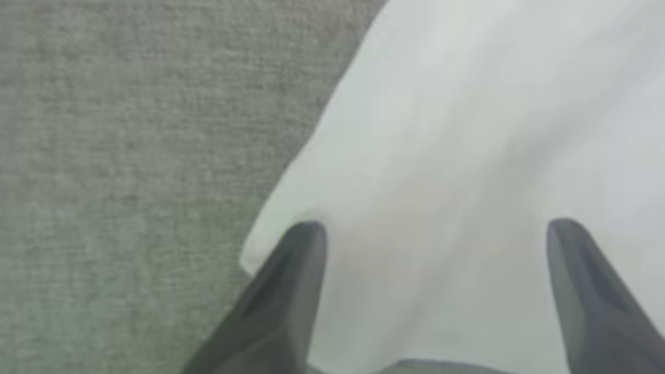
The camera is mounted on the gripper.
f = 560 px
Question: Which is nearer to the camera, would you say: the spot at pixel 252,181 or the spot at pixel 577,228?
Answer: the spot at pixel 577,228

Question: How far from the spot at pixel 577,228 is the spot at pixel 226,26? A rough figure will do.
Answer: approximately 0.08 m

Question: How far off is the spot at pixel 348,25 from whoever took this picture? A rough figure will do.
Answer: approximately 0.11 m

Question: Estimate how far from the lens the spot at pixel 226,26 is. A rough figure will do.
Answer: approximately 0.11 m

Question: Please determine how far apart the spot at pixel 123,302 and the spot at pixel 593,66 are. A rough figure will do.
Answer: approximately 0.11 m

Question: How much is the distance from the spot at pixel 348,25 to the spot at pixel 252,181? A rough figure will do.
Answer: approximately 0.04 m

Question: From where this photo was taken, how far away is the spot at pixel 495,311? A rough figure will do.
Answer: approximately 0.12 m

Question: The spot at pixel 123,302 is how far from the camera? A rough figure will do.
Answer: approximately 0.12 m

